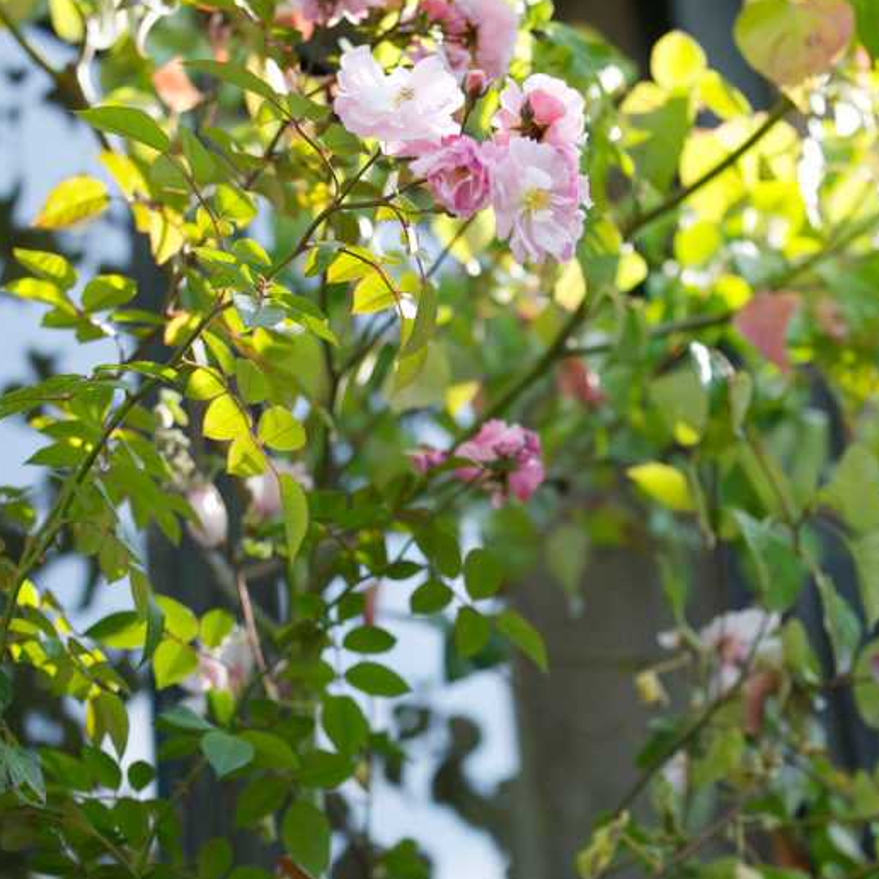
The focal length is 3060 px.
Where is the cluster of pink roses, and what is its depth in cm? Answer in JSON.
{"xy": [450, 80], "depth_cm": 132.6}
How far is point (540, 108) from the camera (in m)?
1.363
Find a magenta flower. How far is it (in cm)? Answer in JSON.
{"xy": [493, 460], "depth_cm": 165.8}
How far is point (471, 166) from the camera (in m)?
1.371
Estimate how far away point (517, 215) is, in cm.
137.1
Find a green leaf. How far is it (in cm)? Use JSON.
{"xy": [794, 34], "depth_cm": 167.9}
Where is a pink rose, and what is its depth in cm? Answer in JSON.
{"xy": [537, 198], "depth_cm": 136.7}
